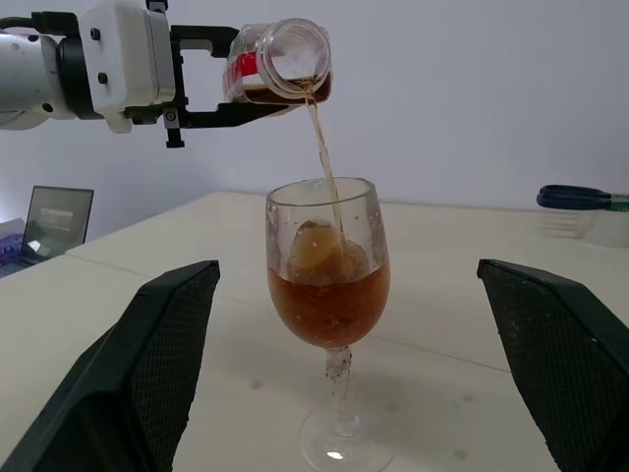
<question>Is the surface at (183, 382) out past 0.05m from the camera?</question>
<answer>yes</answer>
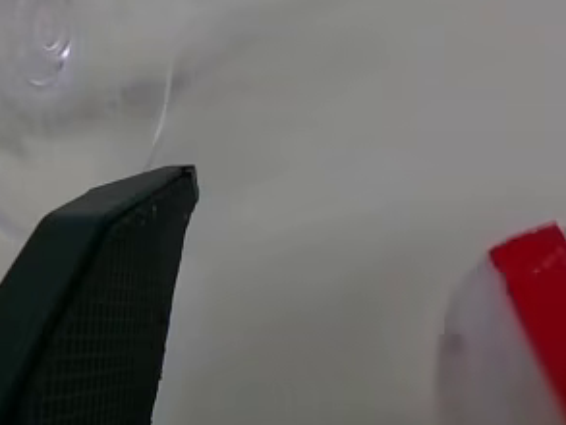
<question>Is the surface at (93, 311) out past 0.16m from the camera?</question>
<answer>no</answer>
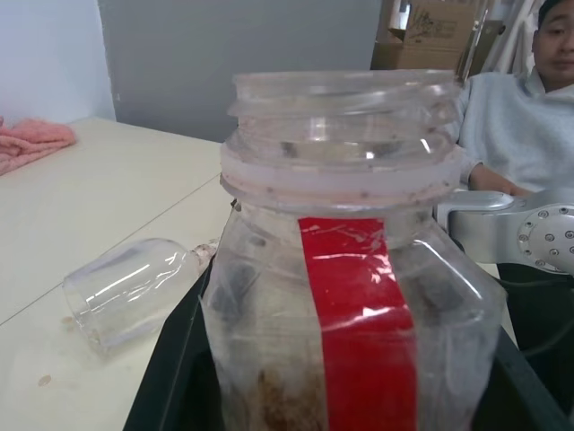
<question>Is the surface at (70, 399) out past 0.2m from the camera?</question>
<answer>yes</answer>
